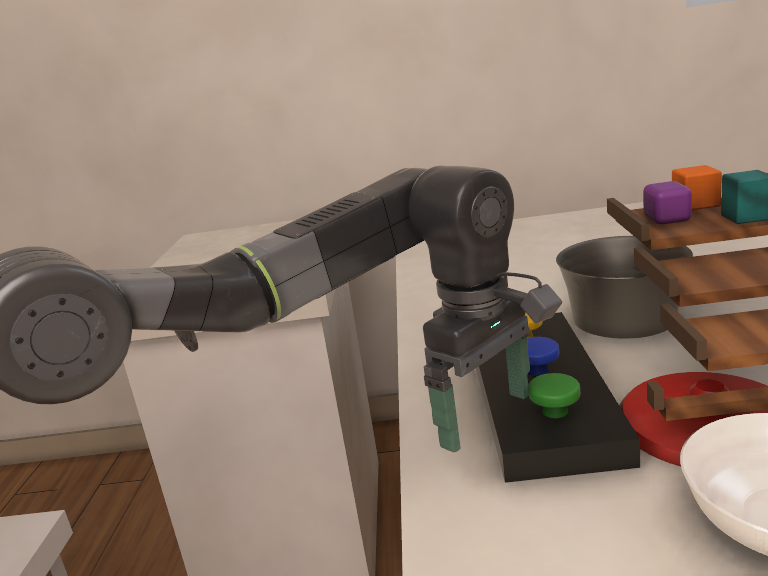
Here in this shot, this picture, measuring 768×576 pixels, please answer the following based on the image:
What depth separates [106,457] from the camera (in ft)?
7.58

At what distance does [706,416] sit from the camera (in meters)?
0.75

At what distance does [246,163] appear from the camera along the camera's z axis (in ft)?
6.58

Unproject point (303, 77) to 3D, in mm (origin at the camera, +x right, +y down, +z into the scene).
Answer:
(-226, -591, 1919)

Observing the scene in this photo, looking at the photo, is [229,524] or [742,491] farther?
[229,524]

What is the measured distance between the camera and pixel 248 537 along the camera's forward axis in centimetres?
148.6

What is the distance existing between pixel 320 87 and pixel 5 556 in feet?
4.48

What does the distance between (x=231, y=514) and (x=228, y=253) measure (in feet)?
3.40

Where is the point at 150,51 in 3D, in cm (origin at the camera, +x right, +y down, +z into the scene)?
(-64.8, -65.7, 189.9)

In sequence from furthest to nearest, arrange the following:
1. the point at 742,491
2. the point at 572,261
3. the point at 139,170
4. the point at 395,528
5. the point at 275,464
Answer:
the point at 139,170 > the point at 395,528 > the point at 275,464 > the point at 572,261 > the point at 742,491

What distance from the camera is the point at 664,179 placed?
6.591 ft

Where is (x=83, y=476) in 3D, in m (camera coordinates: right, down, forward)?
(-0.976, 0.612, 2.220)

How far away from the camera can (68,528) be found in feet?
3.94

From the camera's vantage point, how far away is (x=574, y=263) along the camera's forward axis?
1.09m

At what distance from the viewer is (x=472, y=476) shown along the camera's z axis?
73.4 cm

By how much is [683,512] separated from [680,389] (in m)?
0.20

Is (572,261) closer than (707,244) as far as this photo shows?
Yes

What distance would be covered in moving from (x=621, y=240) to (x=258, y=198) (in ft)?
4.01

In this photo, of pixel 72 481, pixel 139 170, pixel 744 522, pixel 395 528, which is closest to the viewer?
pixel 744 522

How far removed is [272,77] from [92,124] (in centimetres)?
54.2

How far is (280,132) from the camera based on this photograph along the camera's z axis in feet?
6.47

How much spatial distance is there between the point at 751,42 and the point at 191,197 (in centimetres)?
164.1

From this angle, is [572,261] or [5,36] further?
[5,36]
